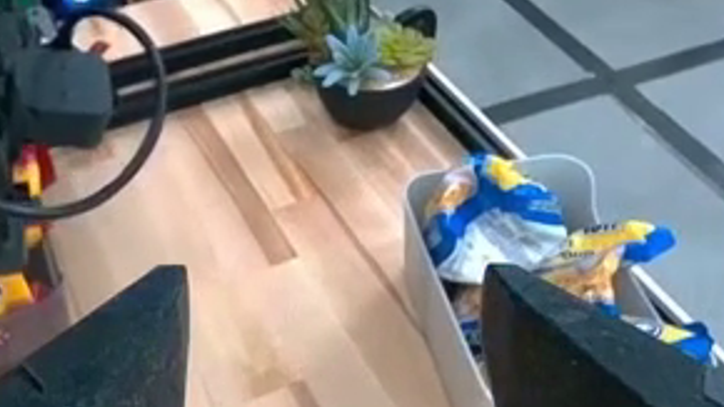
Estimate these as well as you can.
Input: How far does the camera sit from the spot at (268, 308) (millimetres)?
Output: 586
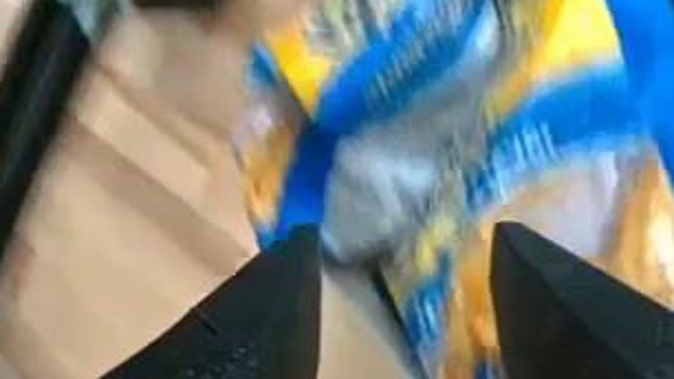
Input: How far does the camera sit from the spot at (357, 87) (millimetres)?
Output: 214
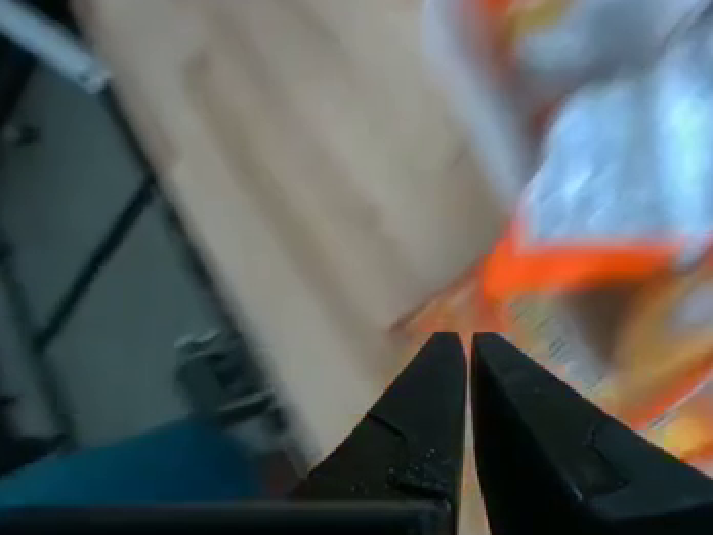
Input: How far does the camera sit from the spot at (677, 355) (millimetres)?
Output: 195
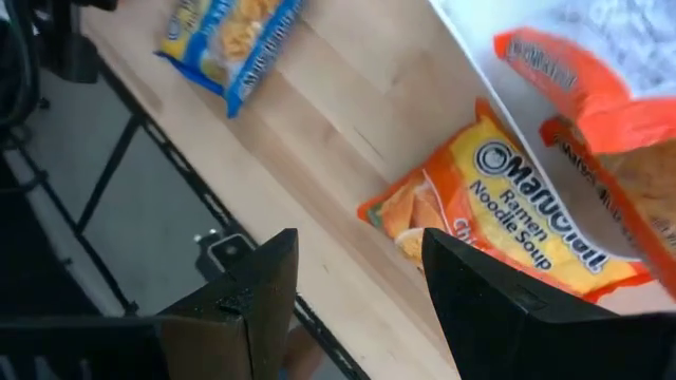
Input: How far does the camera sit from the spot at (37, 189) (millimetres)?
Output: 2207
